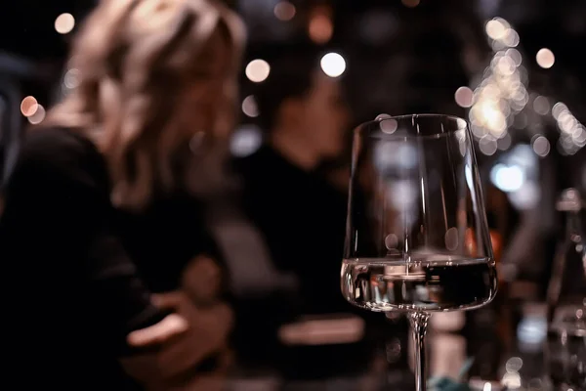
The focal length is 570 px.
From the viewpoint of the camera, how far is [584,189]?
2342 mm

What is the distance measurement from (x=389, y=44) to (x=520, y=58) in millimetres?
617

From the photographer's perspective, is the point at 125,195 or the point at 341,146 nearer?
the point at 125,195

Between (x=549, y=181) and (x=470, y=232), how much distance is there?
2.89 meters

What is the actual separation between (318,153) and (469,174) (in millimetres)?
1776

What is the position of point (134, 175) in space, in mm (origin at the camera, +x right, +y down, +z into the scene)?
(-251, -32, 905)

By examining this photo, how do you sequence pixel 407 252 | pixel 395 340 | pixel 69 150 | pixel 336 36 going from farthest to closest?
pixel 336 36 > pixel 395 340 > pixel 69 150 > pixel 407 252

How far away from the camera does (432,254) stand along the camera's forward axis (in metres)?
0.43

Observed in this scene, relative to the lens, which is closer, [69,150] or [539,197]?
[69,150]

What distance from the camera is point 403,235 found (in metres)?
0.44

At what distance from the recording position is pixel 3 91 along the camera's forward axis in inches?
26.3

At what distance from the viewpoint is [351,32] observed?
2121mm

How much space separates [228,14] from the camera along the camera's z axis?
1061 millimetres

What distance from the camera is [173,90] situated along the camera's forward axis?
3.03ft

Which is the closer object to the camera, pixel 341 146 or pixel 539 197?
pixel 341 146

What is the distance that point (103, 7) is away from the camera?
2.63ft

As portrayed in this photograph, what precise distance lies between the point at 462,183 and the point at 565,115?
68.0 inches

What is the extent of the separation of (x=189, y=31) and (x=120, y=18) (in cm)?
12

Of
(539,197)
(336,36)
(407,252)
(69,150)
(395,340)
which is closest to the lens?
(407,252)

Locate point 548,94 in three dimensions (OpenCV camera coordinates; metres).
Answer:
(0.91, -0.36, 2.04)

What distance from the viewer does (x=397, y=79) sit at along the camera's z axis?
7.39ft

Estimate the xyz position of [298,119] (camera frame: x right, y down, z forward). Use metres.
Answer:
(0.02, -0.30, 2.28)

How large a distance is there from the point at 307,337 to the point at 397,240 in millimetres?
678
